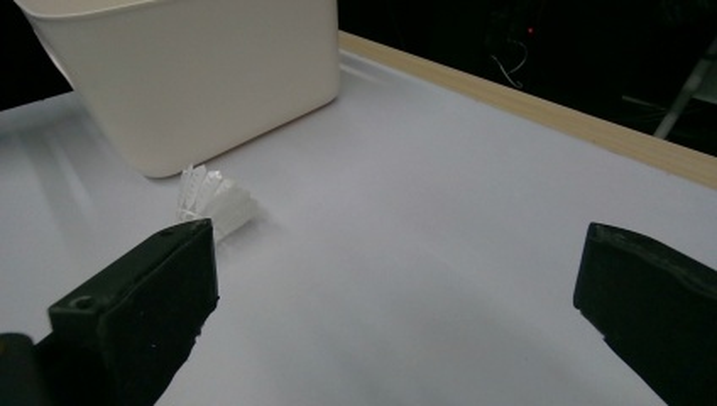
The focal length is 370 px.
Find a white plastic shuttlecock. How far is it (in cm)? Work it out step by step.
Pixel: (212, 198)
Edge pixels: (181, 186), (244, 221)
Size in the image = √((244 − 181)² + (221 − 186)²) = 72 px
Physical size ≈ 5.1 cm
Distance = focal length × physical size ÷ size in the image = 370 × 5.1 ÷ 72 = 26.2 cm
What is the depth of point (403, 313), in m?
0.236
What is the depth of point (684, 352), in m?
0.060
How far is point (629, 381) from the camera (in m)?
0.201
